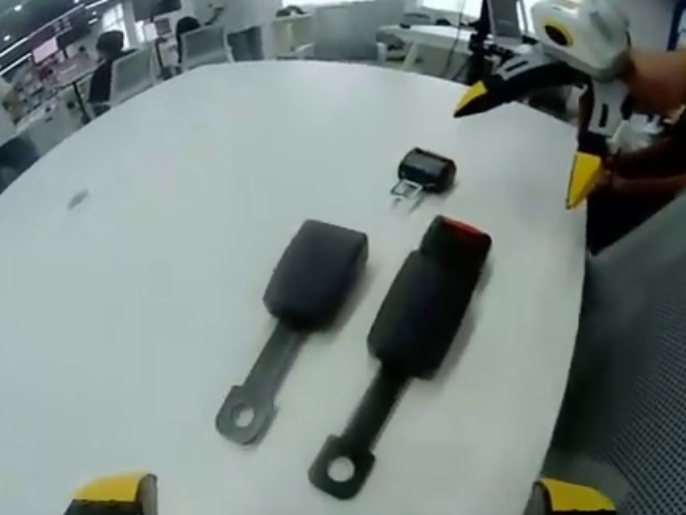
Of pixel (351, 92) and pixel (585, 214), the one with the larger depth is pixel (351, 92).
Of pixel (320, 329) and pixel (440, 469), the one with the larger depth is pixel (320, 329).
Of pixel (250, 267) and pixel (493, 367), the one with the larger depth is pixel (250, 267).
